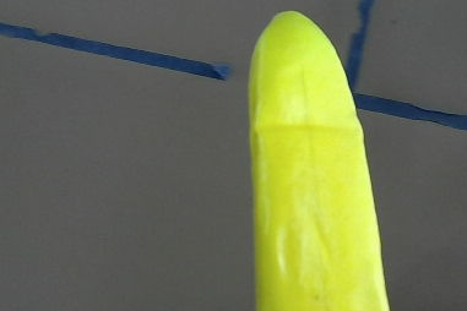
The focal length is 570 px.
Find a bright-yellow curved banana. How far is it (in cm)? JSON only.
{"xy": [321, 306], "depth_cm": 12.8}
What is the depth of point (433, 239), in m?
0.357
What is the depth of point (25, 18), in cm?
48.5
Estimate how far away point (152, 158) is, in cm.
42.8
